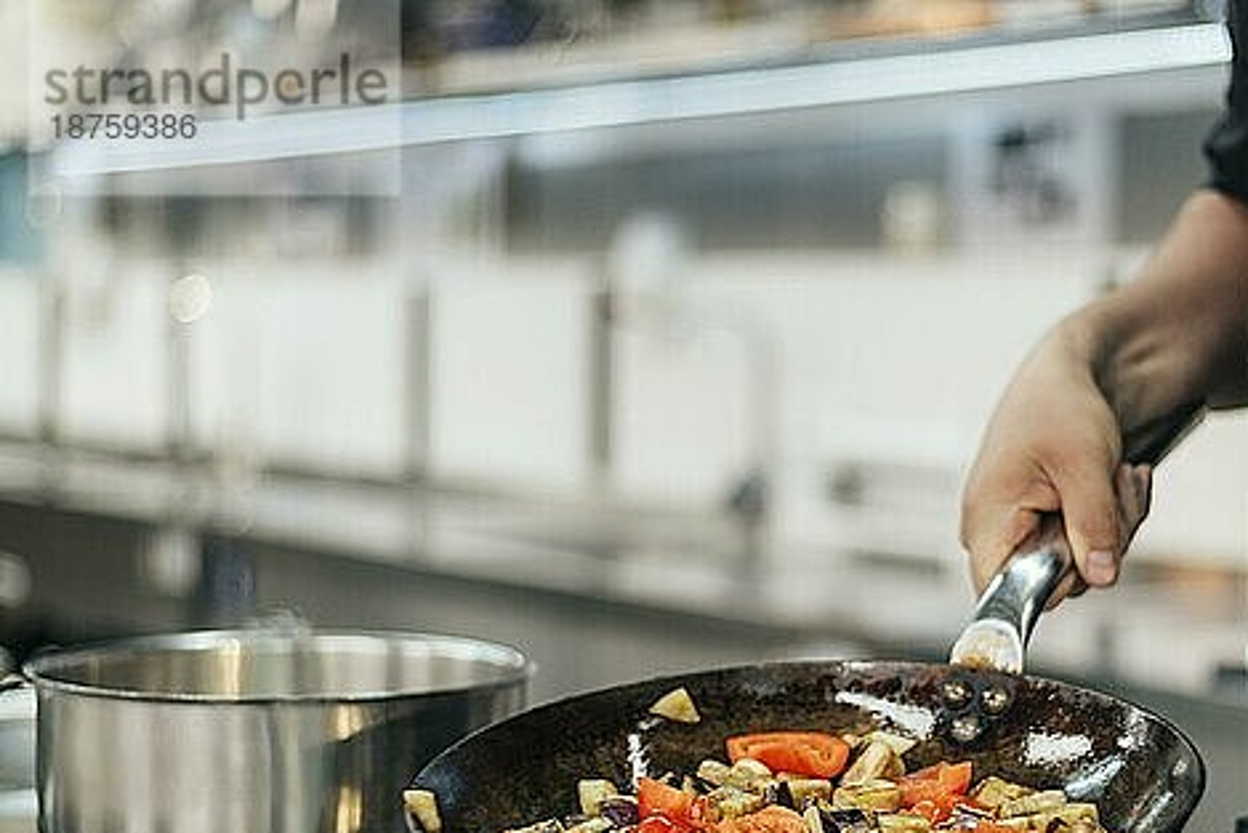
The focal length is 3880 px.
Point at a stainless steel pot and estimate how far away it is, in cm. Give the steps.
Location: (254, 751)
Endpoints: (41, 783), (525, 703)
Span in pixels = √((525 - 41)² + (783 - 703)²) = 491 px
Physical span ≈ 19.4 cm
Depth = focal length · physical span / span in pixels = 3880 · 19.4 / 491 = 153.3 cm
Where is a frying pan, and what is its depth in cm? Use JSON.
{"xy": [820, 698], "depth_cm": 152.8}
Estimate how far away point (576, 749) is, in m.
1.49
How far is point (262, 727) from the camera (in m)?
1.50
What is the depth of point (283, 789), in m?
1.52
